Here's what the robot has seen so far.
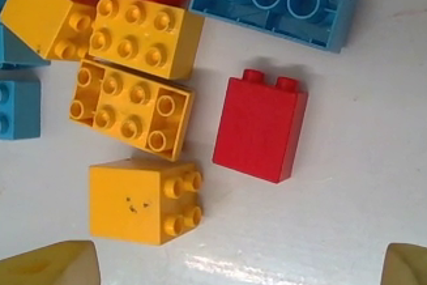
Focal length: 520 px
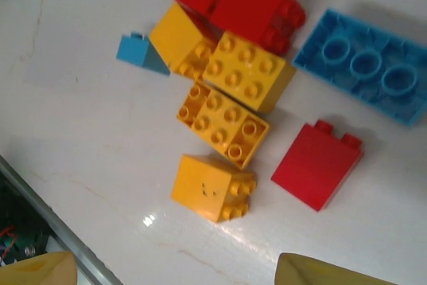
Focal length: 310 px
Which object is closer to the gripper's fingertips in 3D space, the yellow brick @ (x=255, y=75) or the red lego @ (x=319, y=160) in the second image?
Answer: the red lego
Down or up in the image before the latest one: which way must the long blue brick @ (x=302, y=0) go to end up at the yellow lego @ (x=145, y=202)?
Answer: down
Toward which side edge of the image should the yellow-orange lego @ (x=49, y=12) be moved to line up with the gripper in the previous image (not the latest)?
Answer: right
